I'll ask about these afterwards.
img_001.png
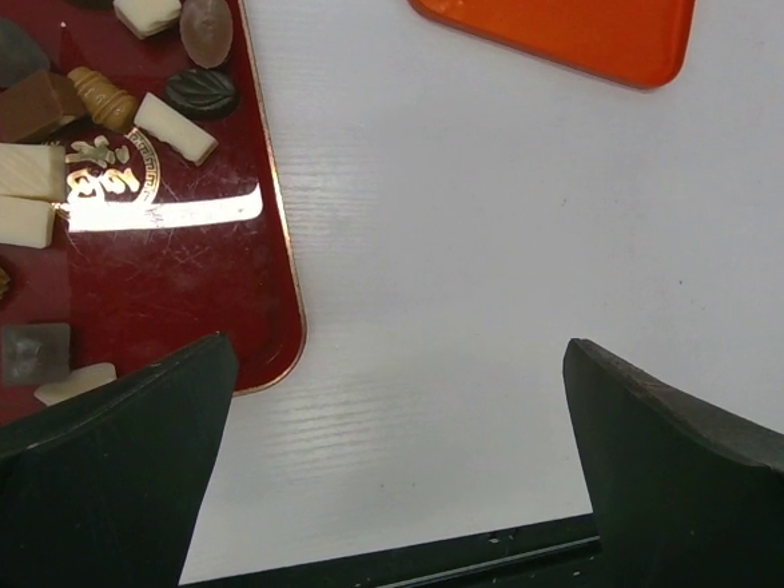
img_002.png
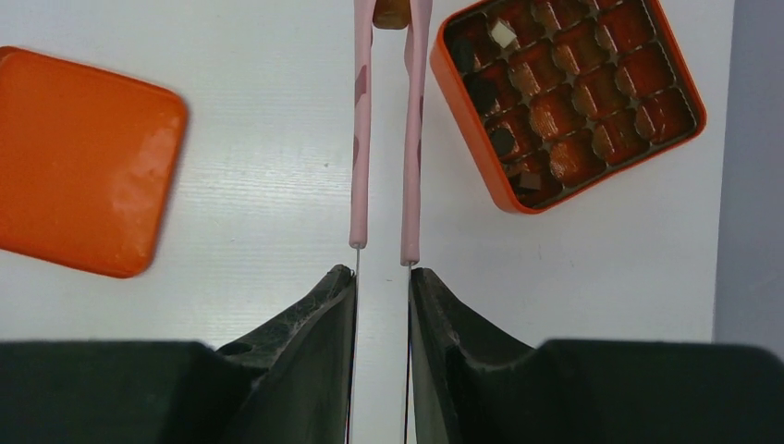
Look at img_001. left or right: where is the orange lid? Right.
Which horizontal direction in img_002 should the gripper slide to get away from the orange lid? Right.
